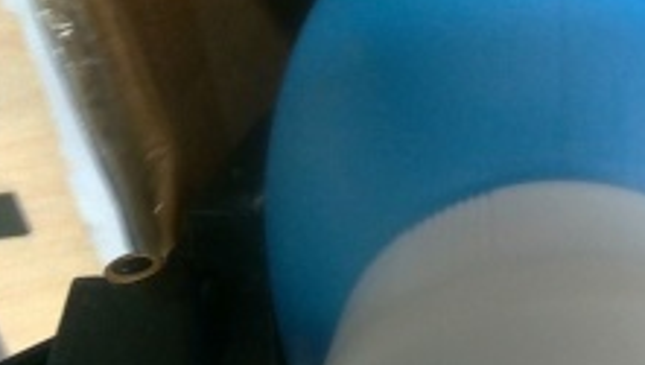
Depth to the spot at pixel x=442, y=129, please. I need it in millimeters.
67 mm, roughly.
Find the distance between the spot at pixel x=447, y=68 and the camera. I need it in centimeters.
It's 7 cm away.
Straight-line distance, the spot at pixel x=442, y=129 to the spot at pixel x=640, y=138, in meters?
It comes to 0.02 m.
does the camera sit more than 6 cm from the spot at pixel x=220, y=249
Yes.
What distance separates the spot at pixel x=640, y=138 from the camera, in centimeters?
Maybe 6 cm.
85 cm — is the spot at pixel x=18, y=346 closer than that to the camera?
Yes.
